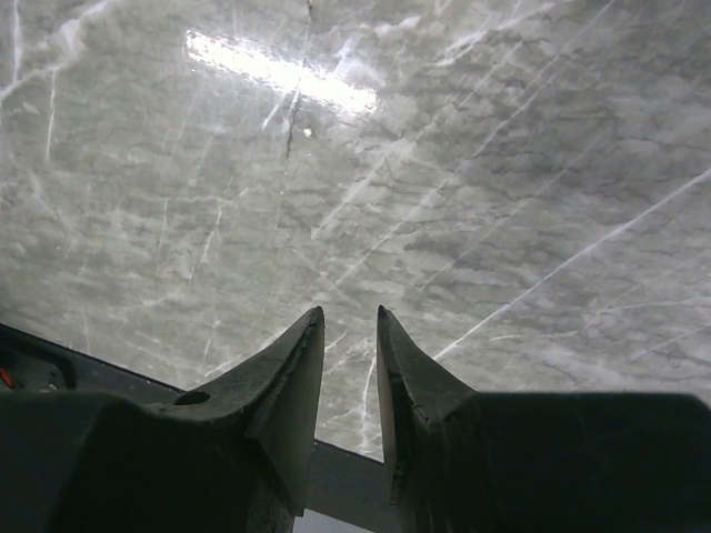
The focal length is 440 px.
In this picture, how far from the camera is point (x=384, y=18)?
17.2 centimeters
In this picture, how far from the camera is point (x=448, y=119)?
19.0 centimeters
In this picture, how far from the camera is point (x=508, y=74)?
17.4 centimeters
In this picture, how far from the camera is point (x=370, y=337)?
27.8 centimeters
